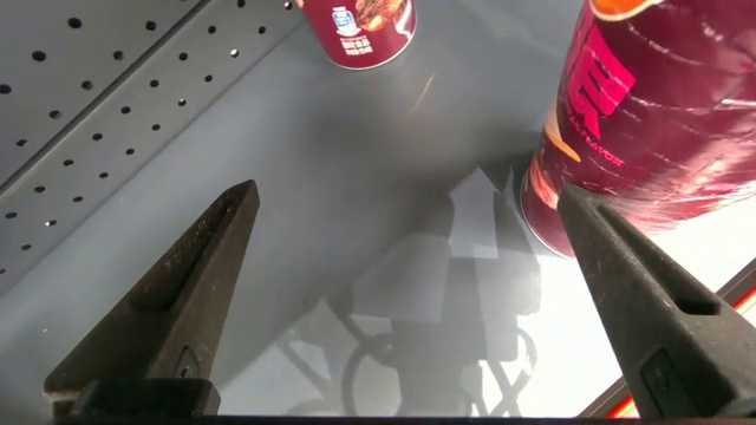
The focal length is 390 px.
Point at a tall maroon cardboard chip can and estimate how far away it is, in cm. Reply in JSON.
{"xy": [363, 28], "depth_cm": 21.7}
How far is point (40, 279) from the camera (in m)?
0.273
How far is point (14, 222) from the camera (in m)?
0.245
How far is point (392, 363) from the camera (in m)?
0.194
